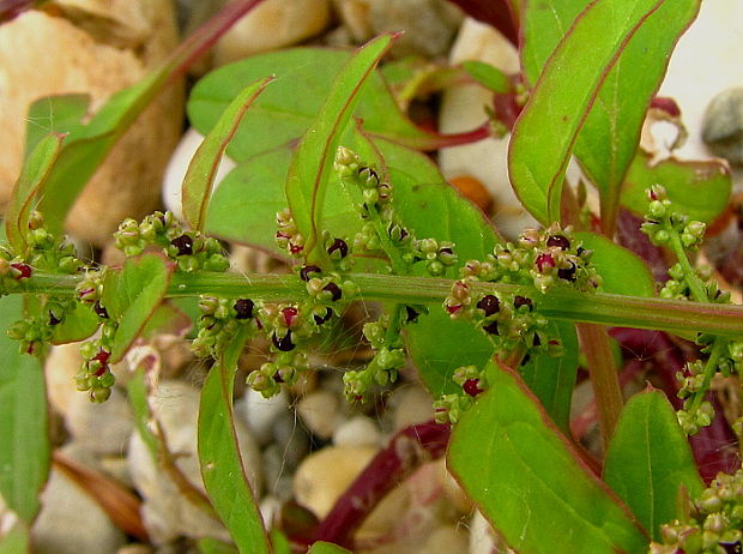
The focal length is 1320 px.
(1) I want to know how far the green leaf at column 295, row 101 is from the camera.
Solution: Depth: 9.7 cm.
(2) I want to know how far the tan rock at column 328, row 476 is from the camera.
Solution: Depth: 10.6 cm.
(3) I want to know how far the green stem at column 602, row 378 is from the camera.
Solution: Depth: 8.0 cm.
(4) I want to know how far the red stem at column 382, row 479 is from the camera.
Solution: Depth: 9.5 cm.
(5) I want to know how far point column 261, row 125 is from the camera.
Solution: Depth: 9.7 cm.
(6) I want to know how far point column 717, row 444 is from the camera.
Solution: Depth: 8.8 cm.
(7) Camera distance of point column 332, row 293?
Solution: Estimated at 6.5 cm.
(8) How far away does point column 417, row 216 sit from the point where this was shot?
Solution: 7.6 cm, roughly.
